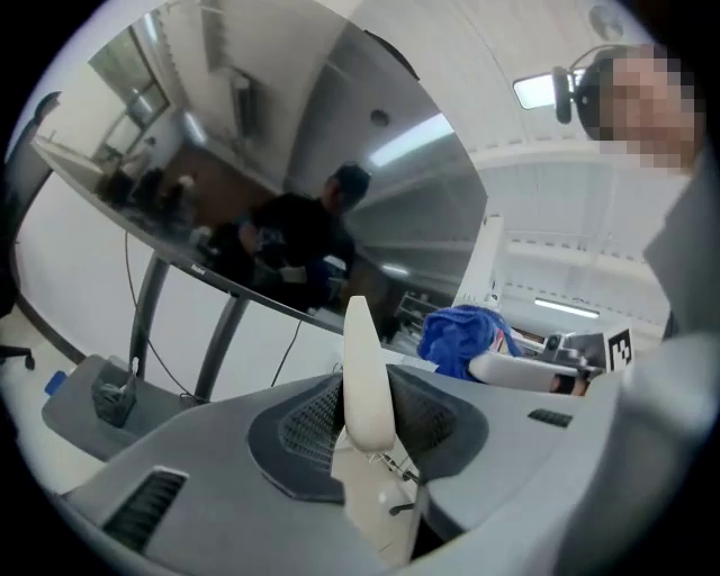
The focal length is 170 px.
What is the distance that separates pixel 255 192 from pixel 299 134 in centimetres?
12.5

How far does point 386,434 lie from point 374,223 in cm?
32.4

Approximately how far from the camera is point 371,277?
34.3 centimetres

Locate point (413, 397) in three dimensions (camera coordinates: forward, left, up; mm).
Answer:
(74, -26, -56)

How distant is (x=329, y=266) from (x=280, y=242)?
3.52 inches

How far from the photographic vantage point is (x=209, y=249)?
0.187 meters

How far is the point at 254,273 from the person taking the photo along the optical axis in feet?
0.748

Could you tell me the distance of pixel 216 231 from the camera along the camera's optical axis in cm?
18.8

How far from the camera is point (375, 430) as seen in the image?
0.075 m

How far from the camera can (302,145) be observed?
8.73 inches

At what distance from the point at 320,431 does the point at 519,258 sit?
9.561ft

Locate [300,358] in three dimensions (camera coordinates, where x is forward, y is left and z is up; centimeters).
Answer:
(84.5, 32.5, -39.0)

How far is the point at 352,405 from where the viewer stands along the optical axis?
0.082m

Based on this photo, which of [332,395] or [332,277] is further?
[332,277]

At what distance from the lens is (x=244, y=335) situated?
678mm

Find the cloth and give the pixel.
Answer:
(464, 336)

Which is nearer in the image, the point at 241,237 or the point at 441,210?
the point at 241,237

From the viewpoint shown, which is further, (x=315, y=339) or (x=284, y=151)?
(x=315, y=339)
